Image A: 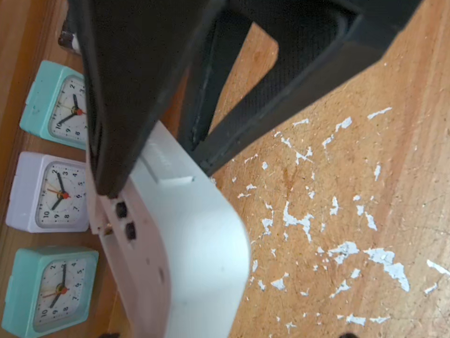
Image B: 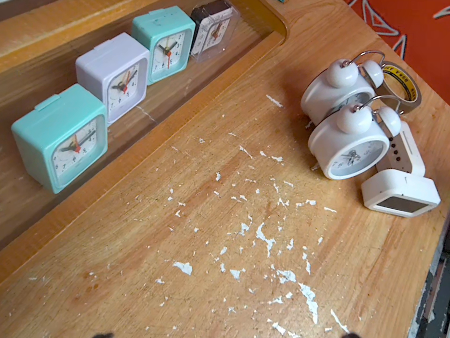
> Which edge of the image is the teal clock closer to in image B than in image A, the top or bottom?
top
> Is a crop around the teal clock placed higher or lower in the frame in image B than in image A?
higher
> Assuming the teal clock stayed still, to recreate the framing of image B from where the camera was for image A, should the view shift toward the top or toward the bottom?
toward the bottom
